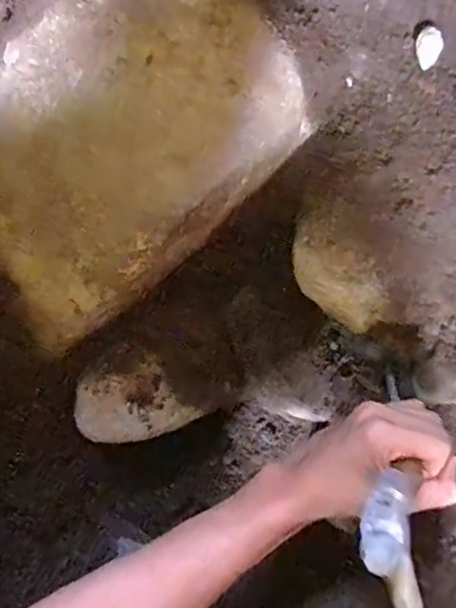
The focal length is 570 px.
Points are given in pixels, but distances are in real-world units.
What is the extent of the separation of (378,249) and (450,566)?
0.963ft

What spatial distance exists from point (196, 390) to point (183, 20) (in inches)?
13.31

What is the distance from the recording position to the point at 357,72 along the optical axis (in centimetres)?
46.4

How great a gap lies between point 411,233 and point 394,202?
28 mm

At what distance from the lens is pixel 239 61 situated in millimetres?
362

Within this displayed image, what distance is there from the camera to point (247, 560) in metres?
0.41

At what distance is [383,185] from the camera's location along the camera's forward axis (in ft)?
1.49

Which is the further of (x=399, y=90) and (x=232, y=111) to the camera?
(x=399, y=90)

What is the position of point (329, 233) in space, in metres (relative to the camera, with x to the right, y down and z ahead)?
(0.081, -0.058, 0.463)

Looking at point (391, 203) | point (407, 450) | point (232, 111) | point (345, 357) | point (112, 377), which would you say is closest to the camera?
point (232, 111)

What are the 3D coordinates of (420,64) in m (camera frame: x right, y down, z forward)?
(0.155, -0.194, 0.461)

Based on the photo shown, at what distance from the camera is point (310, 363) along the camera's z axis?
1.908 ft

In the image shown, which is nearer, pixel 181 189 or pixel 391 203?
pixel 181 189

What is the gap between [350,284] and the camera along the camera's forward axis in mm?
459

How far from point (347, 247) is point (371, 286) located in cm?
3.6

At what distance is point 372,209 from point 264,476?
222 millimetres

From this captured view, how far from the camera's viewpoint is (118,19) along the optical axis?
1.183 feet

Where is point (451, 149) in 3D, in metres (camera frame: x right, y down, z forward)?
(0.175, -0.123, 0.455)

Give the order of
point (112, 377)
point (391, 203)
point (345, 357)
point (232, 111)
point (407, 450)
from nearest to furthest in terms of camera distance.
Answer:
point (232, 111) → point (407, 450) → point (391, 203) → point (112, 377) → point (345, 357)

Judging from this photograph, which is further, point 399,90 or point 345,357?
point 345,357

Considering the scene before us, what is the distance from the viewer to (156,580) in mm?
382

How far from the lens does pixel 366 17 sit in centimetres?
46.5

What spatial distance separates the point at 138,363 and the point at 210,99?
0.25 metres
